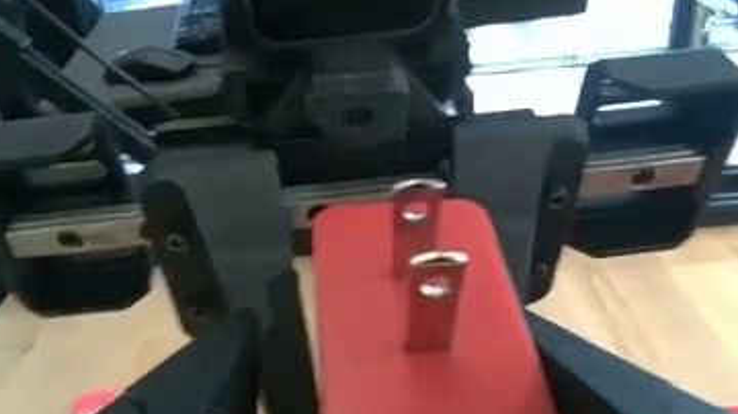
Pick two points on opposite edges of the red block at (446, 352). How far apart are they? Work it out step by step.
Real size ≈ 2.8 cm
Endpoints: (319, 362), (534, 346)
Size in the image = √((534 − 319)² + (362 − 346)²) = 216 px
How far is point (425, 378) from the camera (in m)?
0.08
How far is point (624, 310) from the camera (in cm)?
47.5
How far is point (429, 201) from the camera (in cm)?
9.5
